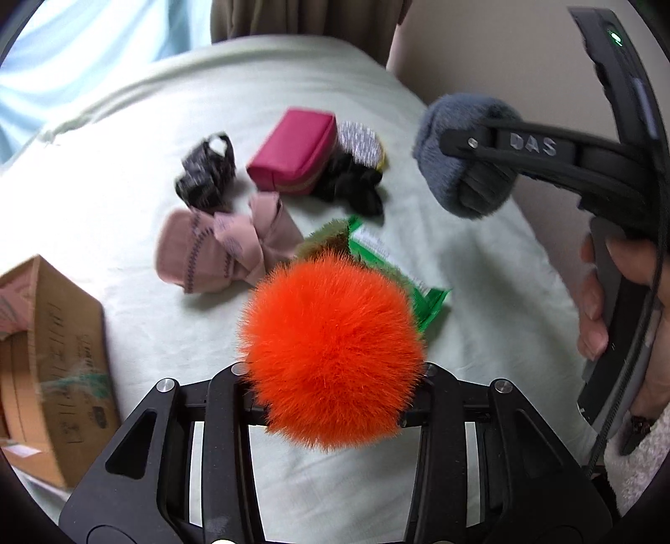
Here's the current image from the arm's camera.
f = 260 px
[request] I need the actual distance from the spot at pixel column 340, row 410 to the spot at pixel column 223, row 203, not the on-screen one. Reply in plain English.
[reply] A straight line from the spot at pixel column 340, row 410 to the spot at pixel column 223, row 203 would be 21.7 centimetres long.
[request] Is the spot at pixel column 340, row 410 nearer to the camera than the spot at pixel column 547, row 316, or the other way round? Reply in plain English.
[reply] Of the two, the spot at pixel column 547, row 316 and the spot at pixel column 340, row 410, the one nearest the camera is the spot at pixel column 340, row 410.
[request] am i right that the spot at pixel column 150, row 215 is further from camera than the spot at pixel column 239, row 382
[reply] yes
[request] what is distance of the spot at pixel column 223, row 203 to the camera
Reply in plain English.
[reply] The z-distance from the camera to the spot at pixel column 223, row 203 is 22.6 centimetres.
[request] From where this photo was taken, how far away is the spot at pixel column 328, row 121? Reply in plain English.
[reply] Relative to the camera, the spot at pixel column 328, row 121 sits at a depth of 23.2 centimetres.
